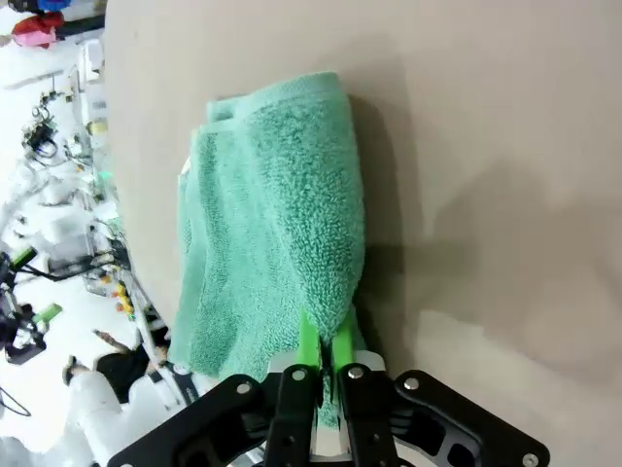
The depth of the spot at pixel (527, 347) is 11.6 cm.
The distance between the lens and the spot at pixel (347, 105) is 12.5 cm.
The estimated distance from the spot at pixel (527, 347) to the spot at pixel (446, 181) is 7.4 cm.
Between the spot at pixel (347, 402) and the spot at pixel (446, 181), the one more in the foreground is the spot at pixel (347, 402).
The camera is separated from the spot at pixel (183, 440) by 7.6 cm.
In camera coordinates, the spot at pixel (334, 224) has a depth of 12.7 cm.
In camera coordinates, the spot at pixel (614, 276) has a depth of 8.4 cm.
